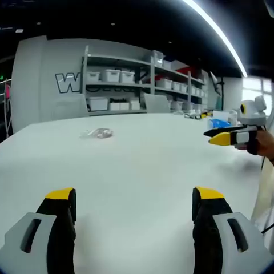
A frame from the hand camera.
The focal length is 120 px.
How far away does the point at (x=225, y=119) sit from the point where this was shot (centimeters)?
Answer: 58.3
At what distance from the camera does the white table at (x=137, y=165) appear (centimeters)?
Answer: 25.4
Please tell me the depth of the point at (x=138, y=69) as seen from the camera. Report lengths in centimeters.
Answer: 315.8
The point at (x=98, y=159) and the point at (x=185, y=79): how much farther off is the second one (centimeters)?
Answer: 347.5
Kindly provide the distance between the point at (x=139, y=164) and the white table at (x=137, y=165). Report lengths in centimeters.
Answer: 1.1
